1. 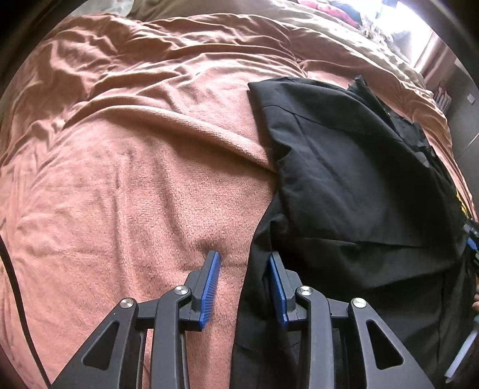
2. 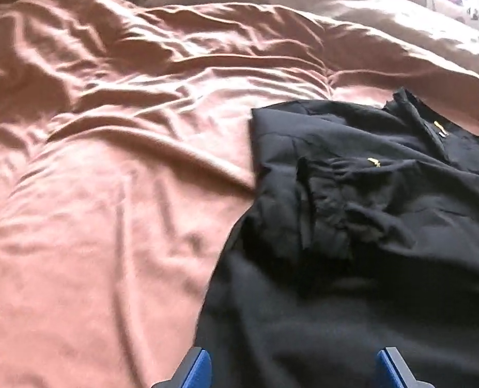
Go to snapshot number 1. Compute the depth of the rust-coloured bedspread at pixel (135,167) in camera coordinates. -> 13.7 centimetres
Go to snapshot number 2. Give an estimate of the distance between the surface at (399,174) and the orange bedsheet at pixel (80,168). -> 34.8 centimetres
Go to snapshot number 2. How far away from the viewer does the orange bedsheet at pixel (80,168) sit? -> 33.3 centimetres
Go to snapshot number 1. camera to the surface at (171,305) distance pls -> 6.6 centimetres
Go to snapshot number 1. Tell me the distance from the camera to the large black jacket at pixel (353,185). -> 13.6 centimetres
